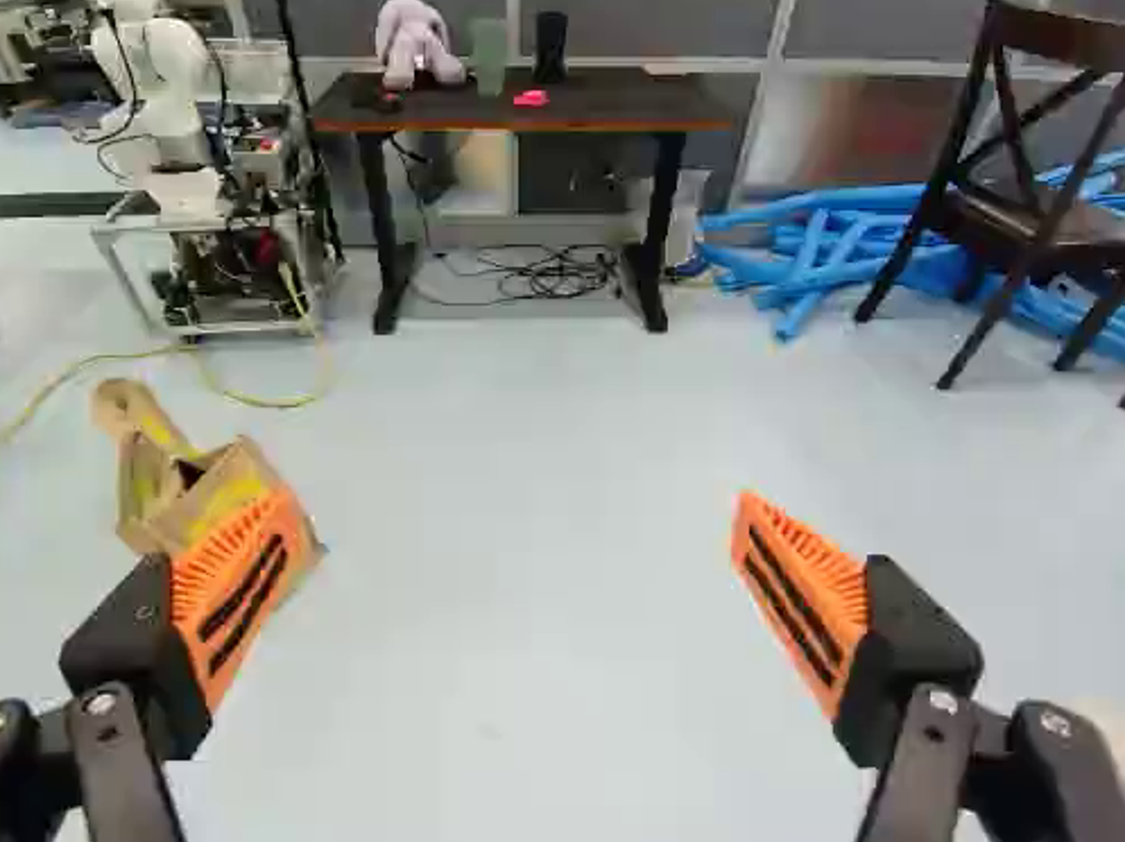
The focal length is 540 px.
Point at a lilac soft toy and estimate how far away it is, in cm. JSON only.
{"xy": [413, 41], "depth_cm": 143.6}
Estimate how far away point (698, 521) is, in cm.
120.0
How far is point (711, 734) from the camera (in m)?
0.880
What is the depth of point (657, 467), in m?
1.320
